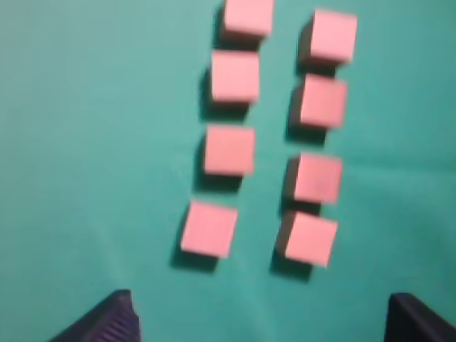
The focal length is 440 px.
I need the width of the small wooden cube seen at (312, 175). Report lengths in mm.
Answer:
37 mm
